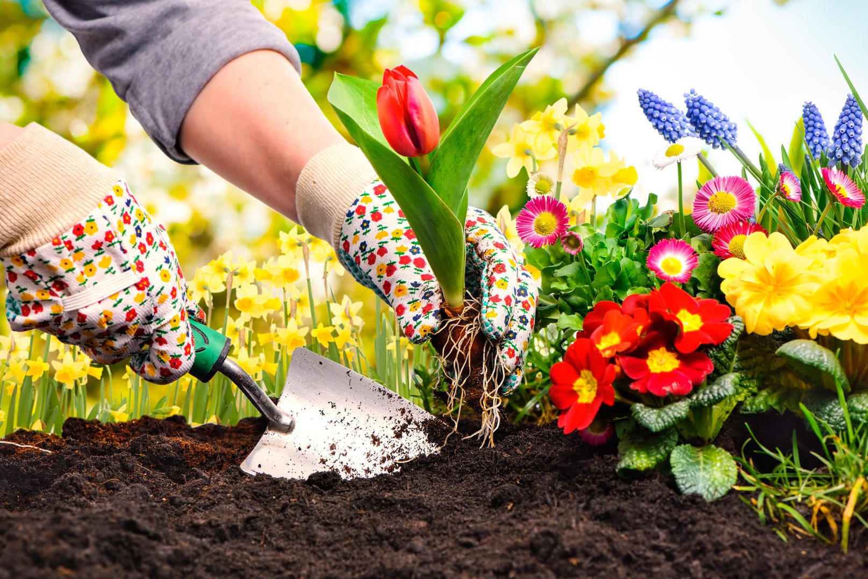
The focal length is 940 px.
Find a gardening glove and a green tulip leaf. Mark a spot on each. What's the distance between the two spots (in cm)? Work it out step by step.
Gardening glove: at (406, 263), depth ≈ 74.2 cm
Green tulip leaf: at (404, 186), depth ≈ 62.4 cm
Gap across the image ≈ 4.8 cm
Depth gap = 74.2 − 62.4 = 11.8 cm
Distance = √(gap across the image² + depth gap²) = √(4.8² + 11.8²) = 12.7 cm
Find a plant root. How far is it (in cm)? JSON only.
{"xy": [471, 366], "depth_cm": 71.5}
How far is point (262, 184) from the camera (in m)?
0.796
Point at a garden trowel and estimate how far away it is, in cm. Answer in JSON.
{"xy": [322, 416], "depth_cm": 78.6}
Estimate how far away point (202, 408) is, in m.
0.913
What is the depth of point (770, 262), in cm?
59.5
